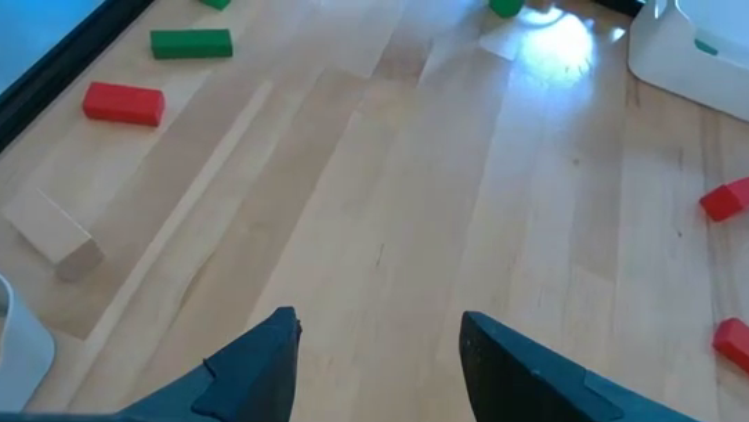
- Excluding the object nearer the left edge of the view, which one remains, the green block @ (190, 43) or the plain tan wooden block @ (36, 216)?
- the green block
- If the image were rotated 90 degrees counterclockwise, would the green block @ (190, 43) be above or below the plain tan wooden block @ (36, 216)?
- above
